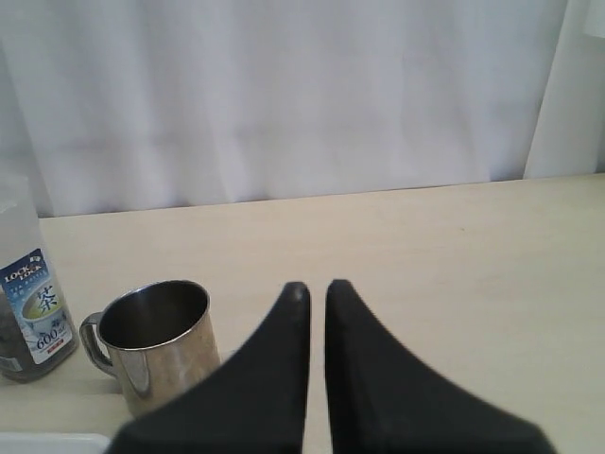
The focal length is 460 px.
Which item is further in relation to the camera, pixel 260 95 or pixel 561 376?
pixel 260 95

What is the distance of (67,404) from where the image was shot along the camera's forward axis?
38.5 centimetres

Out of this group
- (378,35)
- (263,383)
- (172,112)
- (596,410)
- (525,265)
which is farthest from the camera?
(172,112)

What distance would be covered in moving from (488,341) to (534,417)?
0.259ft

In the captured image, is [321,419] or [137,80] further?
[137,80]

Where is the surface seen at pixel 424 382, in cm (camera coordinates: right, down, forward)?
(1.8, 2.6, 6.9)

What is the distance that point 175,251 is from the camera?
0.602m

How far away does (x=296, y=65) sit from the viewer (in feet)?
2.059

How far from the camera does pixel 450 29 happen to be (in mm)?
609

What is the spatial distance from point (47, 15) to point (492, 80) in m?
0.594

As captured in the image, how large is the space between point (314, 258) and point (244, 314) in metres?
0.120

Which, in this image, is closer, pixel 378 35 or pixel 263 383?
pixel 263 383

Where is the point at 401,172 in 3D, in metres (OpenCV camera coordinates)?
(0.148, -0.053, 0.694)

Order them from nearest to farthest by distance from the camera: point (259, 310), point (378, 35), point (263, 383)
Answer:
point (263, 383)
point (259, 310)
point (378, 35)

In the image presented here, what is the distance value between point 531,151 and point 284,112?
37.1 cm

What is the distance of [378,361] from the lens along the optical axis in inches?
3.01

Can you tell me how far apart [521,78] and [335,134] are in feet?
0.866

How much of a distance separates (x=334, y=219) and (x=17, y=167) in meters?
0.481

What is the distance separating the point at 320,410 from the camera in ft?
1.165

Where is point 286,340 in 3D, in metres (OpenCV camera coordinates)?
(-0.003, 0.024, 0.084)

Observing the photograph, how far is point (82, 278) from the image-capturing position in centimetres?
56.3

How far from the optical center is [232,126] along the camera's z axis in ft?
2.192

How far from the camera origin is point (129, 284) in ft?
1.772
